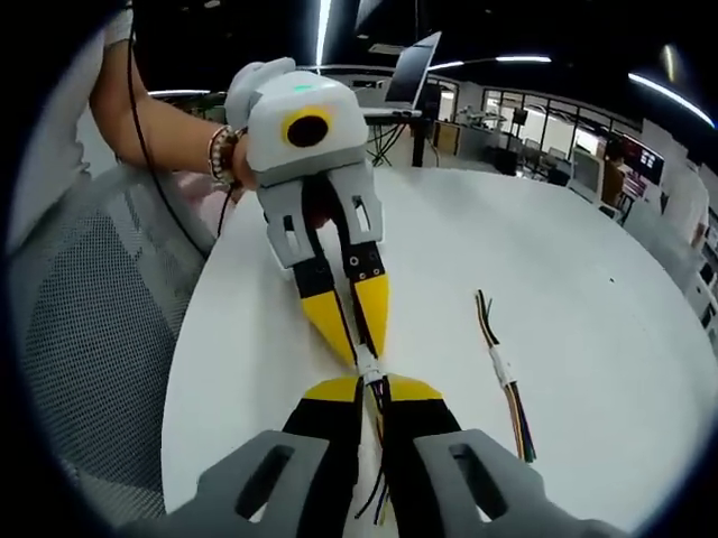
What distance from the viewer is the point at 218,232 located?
30.1cm

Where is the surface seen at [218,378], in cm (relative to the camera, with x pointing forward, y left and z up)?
(14.2, 11.4, -8.1)

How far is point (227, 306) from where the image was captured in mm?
198

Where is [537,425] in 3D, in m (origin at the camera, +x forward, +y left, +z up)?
(0.112, -0.125, -0.112)

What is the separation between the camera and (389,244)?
283mm

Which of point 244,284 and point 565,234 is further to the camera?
point 565,234

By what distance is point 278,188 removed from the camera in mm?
150

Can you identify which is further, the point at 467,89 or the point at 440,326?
the point at 467,89

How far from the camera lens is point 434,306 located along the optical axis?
0.683 feet

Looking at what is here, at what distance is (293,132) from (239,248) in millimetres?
213

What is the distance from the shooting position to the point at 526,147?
372.7 centimetres

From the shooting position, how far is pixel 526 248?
0.295 m

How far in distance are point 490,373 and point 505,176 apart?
28.27 inches

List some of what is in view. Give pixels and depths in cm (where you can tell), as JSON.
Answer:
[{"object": "laptop", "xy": [410, 67]}, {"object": "grey mesh chair", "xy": [90, 336]}, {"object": "white joined connector", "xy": [502, 368], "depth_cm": 15.2}]

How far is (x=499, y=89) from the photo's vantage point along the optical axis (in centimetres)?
379.7

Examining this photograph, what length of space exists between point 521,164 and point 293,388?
5.584 m

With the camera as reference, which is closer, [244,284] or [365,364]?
[365,364]

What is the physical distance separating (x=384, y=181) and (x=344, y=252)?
38.1 centimetres
